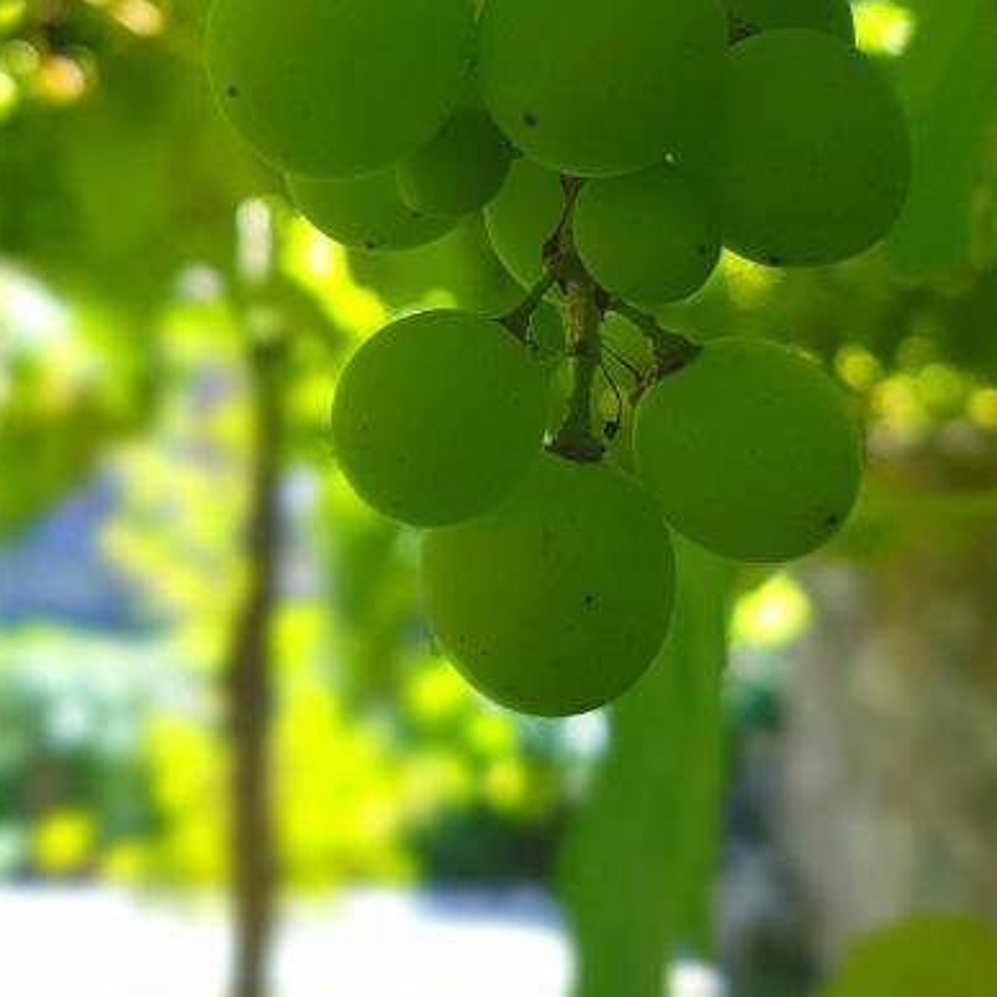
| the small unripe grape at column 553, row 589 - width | 0.016 meters |
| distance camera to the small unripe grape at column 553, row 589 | 0.195 meters |
